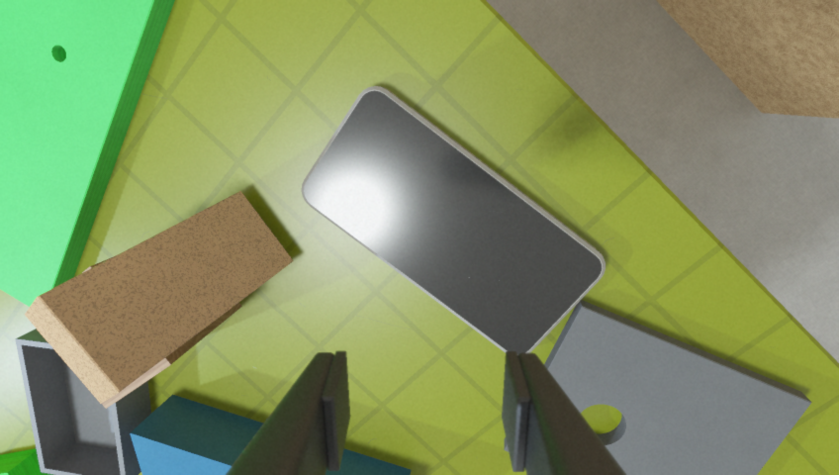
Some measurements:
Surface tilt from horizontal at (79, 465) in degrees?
About 90 deg.
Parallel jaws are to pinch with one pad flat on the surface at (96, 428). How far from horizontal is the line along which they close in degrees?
About 90 deg.
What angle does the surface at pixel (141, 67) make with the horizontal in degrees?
About 90 deg.
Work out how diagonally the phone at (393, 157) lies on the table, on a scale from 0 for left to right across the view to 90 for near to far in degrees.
About 36 deg.
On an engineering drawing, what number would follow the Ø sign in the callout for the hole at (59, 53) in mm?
About 8 mm.
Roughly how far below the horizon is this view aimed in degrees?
About 72 deg.
